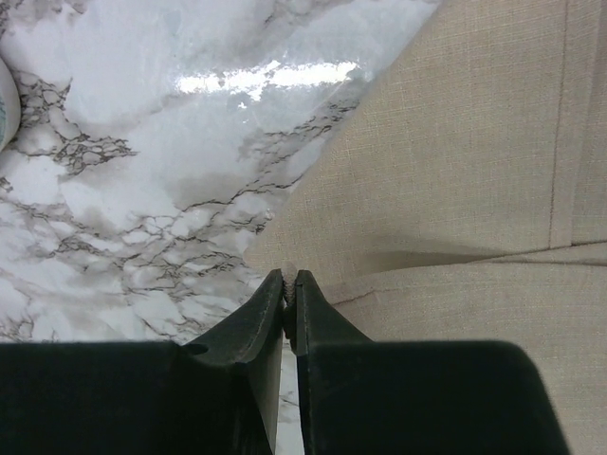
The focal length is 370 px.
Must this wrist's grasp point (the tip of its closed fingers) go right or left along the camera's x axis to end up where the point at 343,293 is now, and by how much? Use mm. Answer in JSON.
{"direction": "right", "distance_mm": 28}

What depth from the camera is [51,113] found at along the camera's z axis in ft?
0.788

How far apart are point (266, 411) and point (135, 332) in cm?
23.4

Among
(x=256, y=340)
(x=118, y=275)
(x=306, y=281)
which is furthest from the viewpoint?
(x=118, y=275)

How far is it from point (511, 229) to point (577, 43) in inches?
3.30

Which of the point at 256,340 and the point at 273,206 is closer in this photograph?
the point at 256,340

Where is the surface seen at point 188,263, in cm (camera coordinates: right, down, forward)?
(-8.1, 2.3, 25.4)

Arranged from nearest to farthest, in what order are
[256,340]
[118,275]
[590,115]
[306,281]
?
1. [256,340]
2. [306,281]
3. [590,115]
4. [118,275]

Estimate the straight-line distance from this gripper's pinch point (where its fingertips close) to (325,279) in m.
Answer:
0.060

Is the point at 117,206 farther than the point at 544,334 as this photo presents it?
Yes

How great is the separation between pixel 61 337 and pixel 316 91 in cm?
31.5

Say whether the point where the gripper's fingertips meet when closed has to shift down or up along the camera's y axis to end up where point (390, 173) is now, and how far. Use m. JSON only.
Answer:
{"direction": "up", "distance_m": 0.046}

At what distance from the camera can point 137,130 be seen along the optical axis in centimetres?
22.6

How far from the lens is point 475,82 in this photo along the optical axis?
0.502 feet

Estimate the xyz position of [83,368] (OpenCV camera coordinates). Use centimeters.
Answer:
(-2.0, 1.2, 3.3)

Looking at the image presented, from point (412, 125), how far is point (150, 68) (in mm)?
149

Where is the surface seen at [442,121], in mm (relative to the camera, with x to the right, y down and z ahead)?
(60, -47, 163)

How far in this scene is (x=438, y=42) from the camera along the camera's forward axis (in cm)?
15.0

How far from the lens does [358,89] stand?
7.15 inches

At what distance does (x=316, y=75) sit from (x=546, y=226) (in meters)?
0.135

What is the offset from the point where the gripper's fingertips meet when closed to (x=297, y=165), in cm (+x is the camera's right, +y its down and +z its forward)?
(0.1, -5.5, 5.6)

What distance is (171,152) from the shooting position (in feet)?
0.739

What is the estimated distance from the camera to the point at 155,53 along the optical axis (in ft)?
0.672

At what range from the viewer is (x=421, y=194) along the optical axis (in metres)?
0.181

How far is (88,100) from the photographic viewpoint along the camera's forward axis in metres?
0.228
